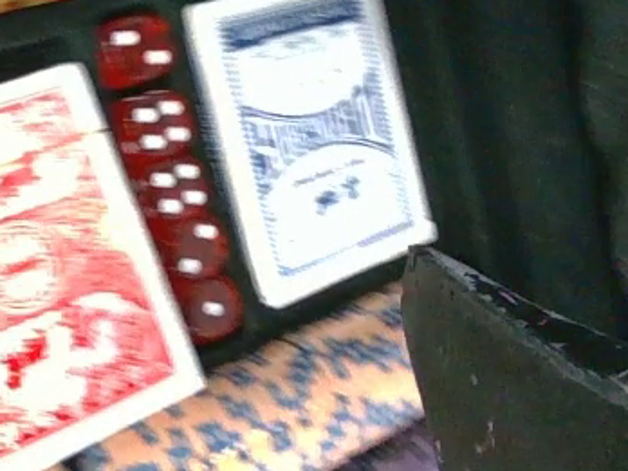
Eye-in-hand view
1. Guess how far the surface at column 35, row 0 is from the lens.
Around 17.8 centimeters
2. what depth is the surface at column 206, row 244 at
Around 21.9 centimeters
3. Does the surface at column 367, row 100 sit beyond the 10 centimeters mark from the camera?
Yes
